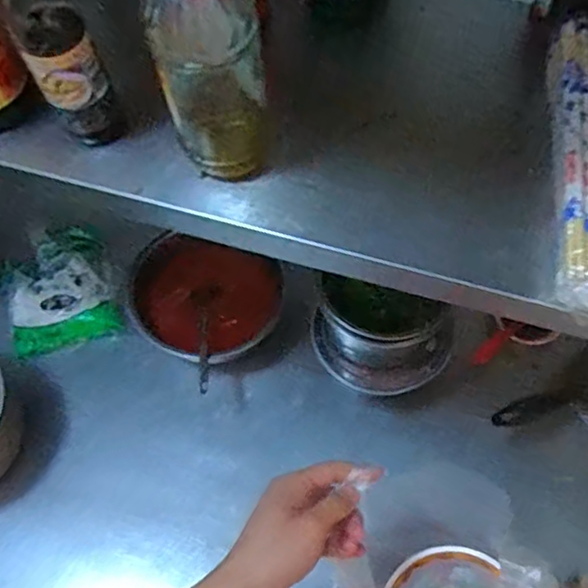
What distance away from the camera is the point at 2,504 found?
759 millimetres

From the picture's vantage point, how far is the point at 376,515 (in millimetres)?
730

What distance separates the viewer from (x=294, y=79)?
0.588m

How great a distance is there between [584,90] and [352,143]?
0.237 meters

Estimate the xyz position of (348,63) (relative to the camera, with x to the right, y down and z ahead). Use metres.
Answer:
(0.052, -0.204, 0.598)

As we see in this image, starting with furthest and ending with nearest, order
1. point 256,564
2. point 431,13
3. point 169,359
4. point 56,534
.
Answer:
point 169,359 > point 56,534 > point 431,13 > point 256,564

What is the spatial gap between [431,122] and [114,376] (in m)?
0.502

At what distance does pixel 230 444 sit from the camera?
0.793m

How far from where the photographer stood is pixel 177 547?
2.455 feet

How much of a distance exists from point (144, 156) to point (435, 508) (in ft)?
1.712

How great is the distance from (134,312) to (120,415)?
0.137m

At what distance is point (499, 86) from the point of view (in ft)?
2.033

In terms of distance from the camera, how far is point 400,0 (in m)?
0.583

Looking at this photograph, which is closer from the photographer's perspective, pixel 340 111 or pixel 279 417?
pixel 340 111

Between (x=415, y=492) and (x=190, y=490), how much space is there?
0.913 feet

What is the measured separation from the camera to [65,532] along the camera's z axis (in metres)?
0.741

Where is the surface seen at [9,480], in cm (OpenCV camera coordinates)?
(-33.8, 22.7, 76.7)

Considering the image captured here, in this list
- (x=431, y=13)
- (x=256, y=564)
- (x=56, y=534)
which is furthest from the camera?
(x=56, y=534)

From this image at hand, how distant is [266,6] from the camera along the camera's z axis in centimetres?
55.1

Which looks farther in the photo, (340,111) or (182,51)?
(340,111)

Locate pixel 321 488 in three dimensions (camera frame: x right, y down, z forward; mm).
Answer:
(23, 155, 485)

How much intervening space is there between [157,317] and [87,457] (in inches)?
7.79

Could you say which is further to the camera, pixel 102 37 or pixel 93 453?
pixel 93 453
